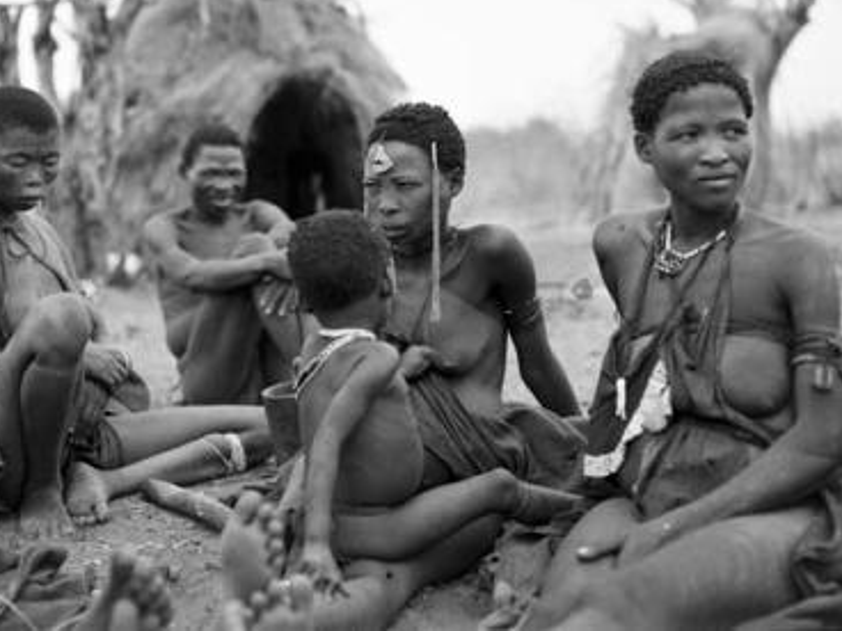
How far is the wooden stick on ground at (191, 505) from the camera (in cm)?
410.2
